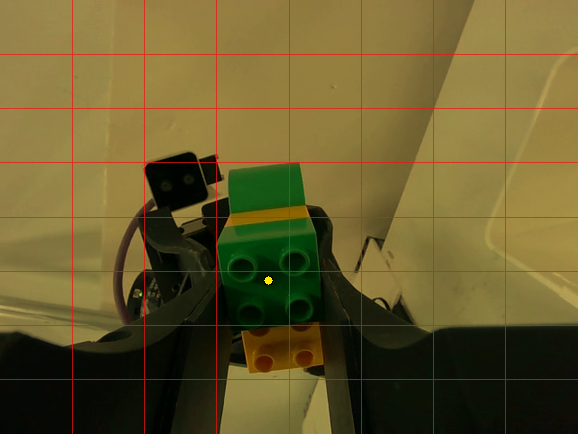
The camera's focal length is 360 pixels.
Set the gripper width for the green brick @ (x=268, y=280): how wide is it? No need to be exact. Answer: It measures about 3 cm.
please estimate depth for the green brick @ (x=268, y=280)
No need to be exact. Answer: It's about 12 cm away.
